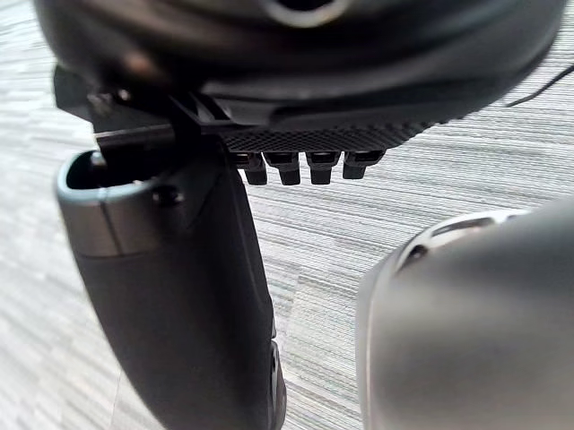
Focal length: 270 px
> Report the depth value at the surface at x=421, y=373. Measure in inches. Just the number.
4.1
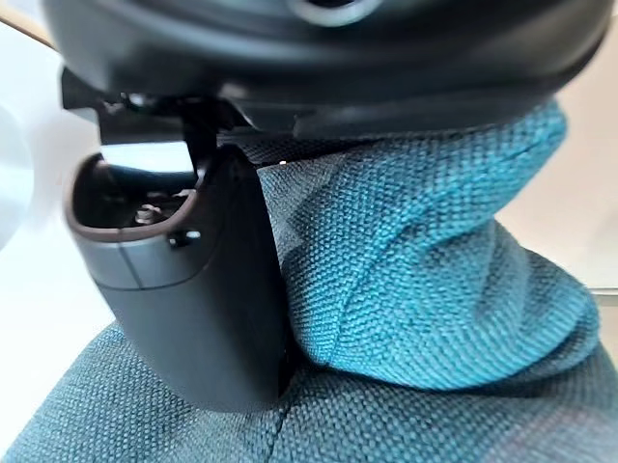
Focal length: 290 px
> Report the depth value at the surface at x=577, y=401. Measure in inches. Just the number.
2.6
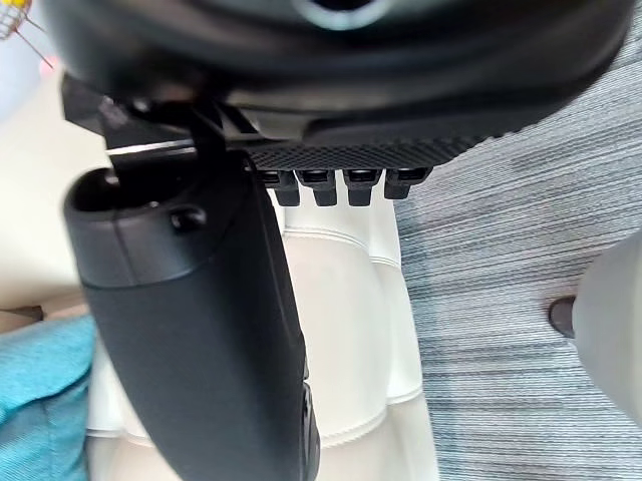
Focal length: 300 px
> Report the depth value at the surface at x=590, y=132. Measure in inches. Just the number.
20.1
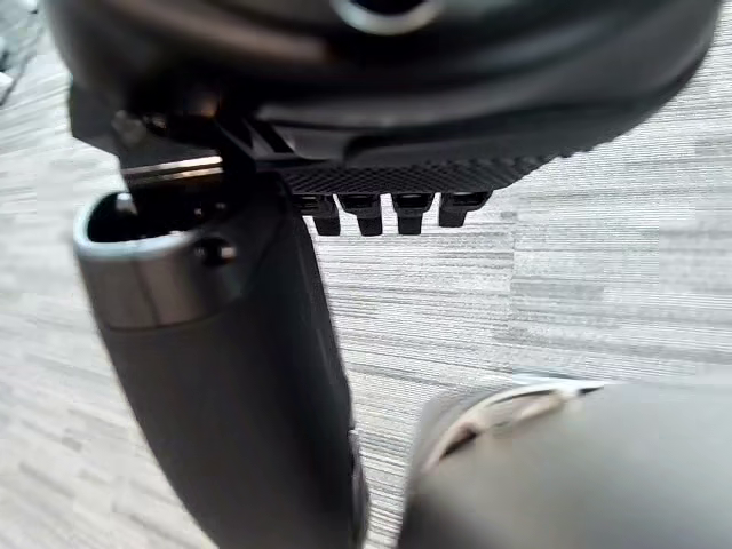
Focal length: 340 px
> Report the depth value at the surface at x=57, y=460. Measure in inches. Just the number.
34.2
